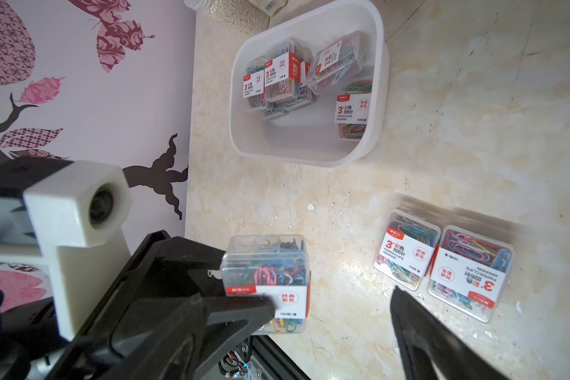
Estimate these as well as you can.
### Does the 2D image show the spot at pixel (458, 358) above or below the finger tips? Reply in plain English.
The spot at pixel (458, 358) appears below the finger tips in the 2D image.

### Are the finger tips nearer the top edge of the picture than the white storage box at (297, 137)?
No.

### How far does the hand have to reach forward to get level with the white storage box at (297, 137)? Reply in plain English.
The approach-axis offset between the TCP and the white storage box at (297, 137) is 10.9 in.

